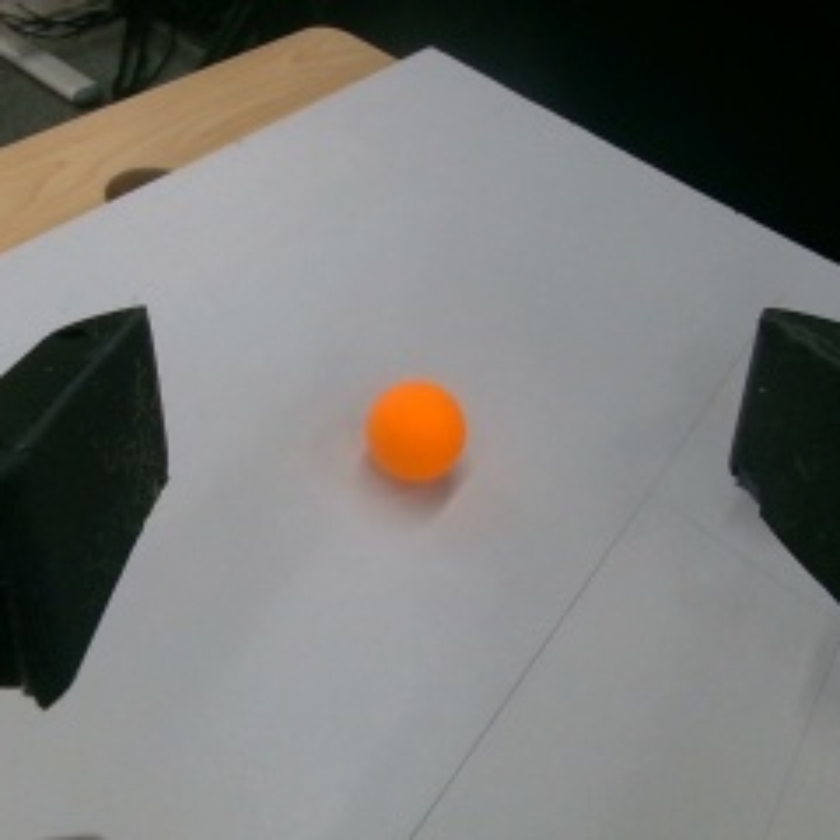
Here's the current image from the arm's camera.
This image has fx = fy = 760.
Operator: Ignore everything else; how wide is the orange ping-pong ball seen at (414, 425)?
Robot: about 1.5 inches
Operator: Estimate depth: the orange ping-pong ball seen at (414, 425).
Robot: about 11.4 inches
